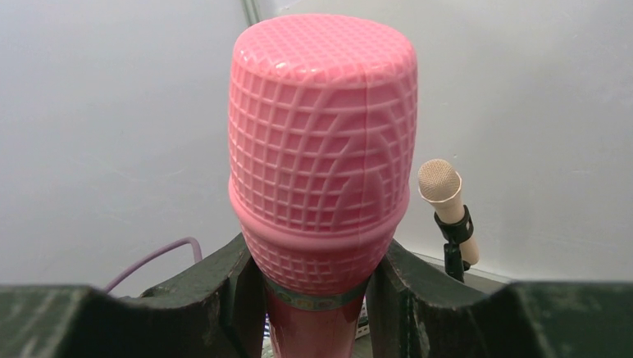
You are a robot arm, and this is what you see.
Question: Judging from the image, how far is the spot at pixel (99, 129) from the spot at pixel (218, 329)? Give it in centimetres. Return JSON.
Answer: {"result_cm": 76}

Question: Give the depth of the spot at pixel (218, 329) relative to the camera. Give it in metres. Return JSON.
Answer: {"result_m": 0.08}

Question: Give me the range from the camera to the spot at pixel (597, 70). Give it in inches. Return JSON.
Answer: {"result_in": 18}

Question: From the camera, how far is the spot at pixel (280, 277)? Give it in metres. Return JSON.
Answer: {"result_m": 0.09}

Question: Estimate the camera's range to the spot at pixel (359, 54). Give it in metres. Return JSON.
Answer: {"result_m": 0.06}

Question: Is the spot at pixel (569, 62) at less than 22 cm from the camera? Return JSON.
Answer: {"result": false}

